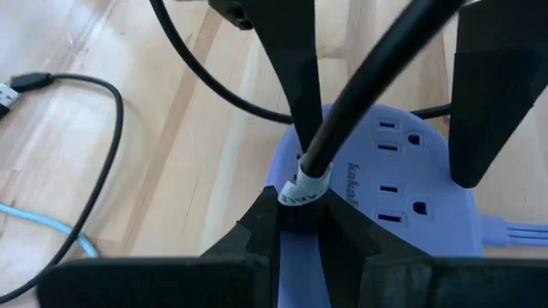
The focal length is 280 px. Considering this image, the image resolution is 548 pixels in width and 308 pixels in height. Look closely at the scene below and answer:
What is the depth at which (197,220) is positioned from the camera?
6.26 inches

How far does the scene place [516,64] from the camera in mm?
94

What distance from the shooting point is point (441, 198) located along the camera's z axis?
0.11m

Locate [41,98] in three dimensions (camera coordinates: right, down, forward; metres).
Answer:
(-0.179, -0.042, 0.213)

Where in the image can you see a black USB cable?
(342, 112)

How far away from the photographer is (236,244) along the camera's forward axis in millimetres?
62

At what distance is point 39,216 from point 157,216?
0.08 m

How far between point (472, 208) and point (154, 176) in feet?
0.55

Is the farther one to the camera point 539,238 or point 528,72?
point 539,238

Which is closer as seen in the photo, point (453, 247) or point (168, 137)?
point (453, 247)

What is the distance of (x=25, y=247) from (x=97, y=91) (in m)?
0.11

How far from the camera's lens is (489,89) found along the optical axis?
10.1cm

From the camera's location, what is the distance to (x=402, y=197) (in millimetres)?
111

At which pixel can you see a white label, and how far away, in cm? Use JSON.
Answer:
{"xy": [300, 183], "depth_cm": 8.2}

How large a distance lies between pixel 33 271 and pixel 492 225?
0.24 metres

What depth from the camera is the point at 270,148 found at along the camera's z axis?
0.569 ft

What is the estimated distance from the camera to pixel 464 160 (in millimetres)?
110

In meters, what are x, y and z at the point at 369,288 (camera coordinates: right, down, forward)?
(0.020, 0.028, 0.057)
